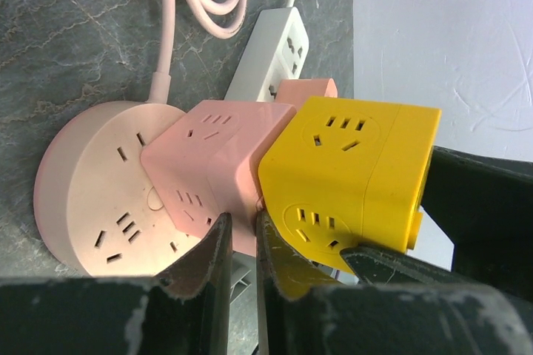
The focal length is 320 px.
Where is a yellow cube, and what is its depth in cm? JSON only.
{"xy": [346, 160], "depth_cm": 12.0}
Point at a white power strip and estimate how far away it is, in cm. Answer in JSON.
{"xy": [276, 49], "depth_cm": 25.2}
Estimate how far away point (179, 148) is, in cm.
15.2
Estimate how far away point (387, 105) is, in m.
0.14
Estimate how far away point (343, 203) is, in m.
0.12
